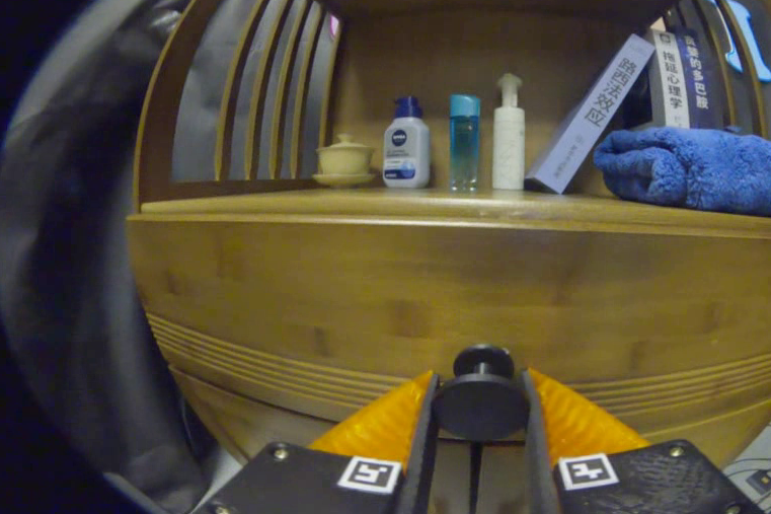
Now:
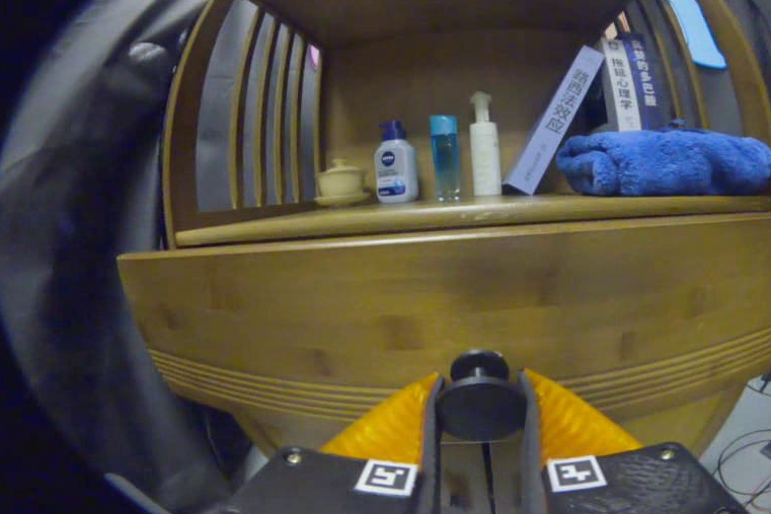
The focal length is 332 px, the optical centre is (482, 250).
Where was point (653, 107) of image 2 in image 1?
[705, 110]
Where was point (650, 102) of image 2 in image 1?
[702, 104]
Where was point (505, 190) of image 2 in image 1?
[528, 185]
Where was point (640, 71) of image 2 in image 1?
[693, 69]
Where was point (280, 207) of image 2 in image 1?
[274, 182]
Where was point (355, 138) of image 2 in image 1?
[366, 115]
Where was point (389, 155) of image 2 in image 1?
[401, 134]
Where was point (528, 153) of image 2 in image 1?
[561, 145]
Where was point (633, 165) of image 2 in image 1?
[708, 170]
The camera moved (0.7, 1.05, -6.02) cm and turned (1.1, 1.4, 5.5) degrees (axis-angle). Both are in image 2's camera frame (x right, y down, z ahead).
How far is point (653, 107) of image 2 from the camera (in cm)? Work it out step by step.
Same point in image 1: (705, 110)
Lens distortion: too large to triangulate
Estimated depth ≈ 35.7 cm
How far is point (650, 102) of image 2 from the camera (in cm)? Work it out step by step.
Same point in image 1: (702, 104)
Lens distortion: too large to triangulate
Estimated depth ≈ 35.6 cm
